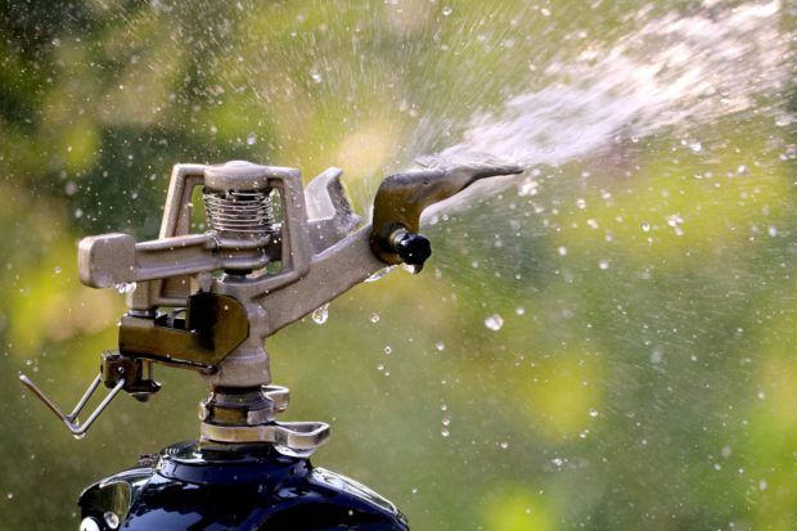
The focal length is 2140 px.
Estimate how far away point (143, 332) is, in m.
0.581
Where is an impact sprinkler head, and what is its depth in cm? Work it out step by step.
Position in the image: (248, 284)
Edge pixels: (52, 408), (518, 169)
Size in the image = sqrt((518 - 52)^2 + (408 - 169)^2) = 524 px
Real size ≈ 14.3 cm
Distance = focal length * real size / size in the image = 2140 * 14.3 / 524 = 58.4 cm
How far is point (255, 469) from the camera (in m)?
0.590
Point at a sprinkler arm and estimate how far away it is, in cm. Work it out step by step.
Position in the image: (372, 238)
Edge pixels: (269, 318), (513, 166)
Size in the image = sqrt((513 - 269)^2 + (318 - 166)^2) = 287 px
Real size ≈ 7.9 cm
Distance = focal length * real size / size in the image = 2140 * 7.9 / 287 = 58.9 cm
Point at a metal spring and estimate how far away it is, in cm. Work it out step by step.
Position in the image: (239, 211)
Edge pixels: (206, 207), (273, 214)
Size in the image = sqrt((273 - 206)^2 + (214 - 207)^2) = 67 px
Real size ≈ 1.8 cm
Distance = focal length * real size / size in the image = 2140 * 1.8 / 67 = 57.5 cm
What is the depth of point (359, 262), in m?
0.593
